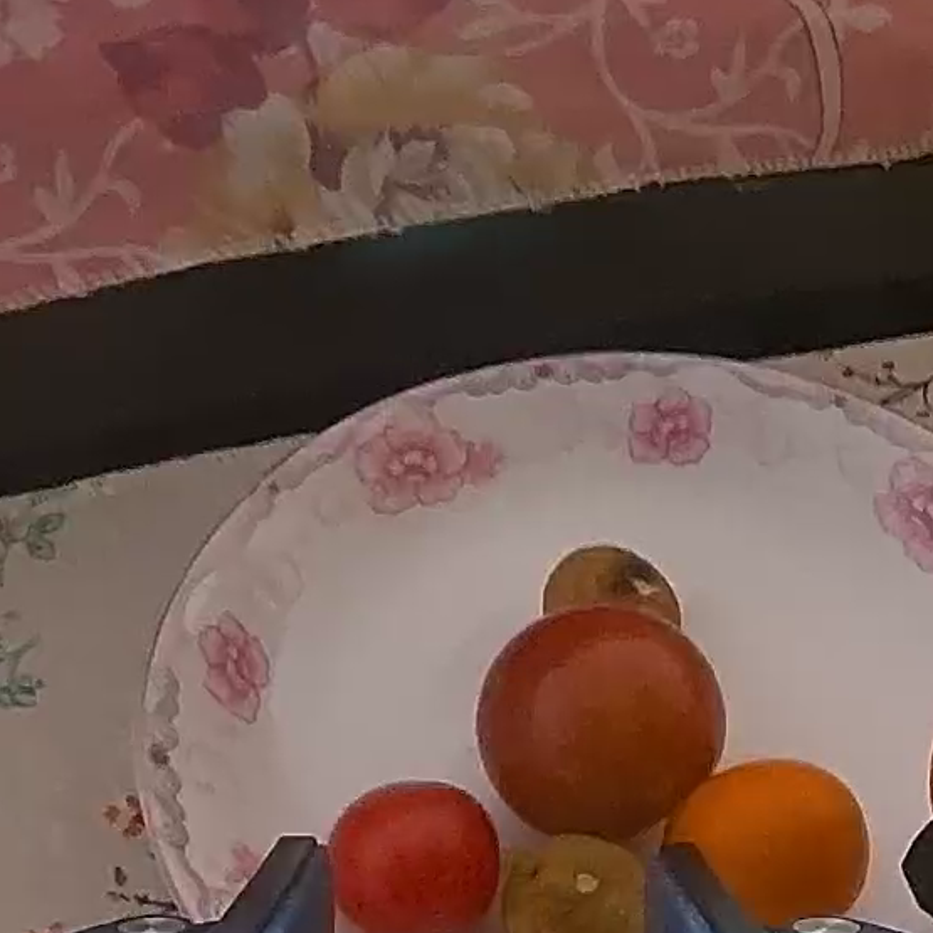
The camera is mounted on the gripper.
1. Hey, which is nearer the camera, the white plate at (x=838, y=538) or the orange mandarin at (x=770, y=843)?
the orange mandarin
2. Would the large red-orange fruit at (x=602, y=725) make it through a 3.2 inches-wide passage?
yes
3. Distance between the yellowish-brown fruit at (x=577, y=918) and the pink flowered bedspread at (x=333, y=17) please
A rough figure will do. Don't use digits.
eight inches
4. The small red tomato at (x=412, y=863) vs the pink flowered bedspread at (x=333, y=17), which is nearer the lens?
the small red tomato
